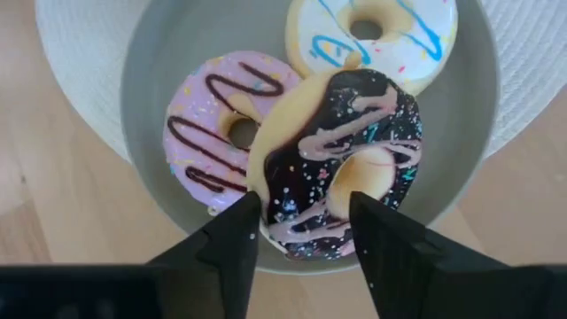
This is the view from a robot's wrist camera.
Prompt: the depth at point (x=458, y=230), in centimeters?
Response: approx. 15.1 cm

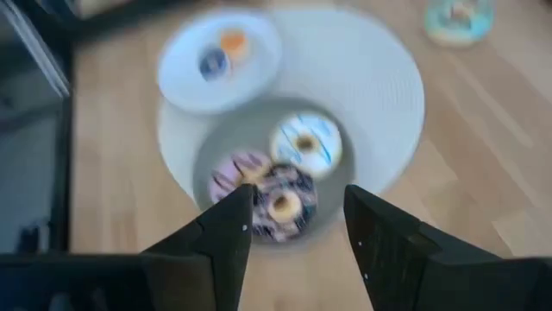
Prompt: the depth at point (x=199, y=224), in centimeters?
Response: approx. 7.1 cm

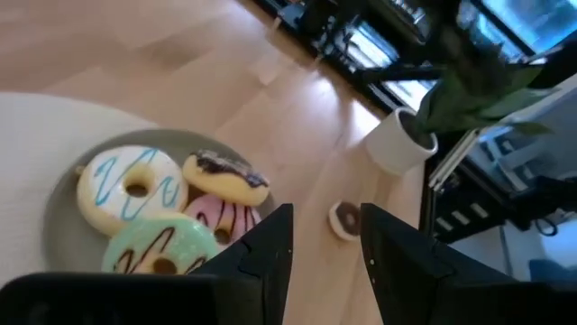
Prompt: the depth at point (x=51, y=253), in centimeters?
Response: approx. 20.3 cm

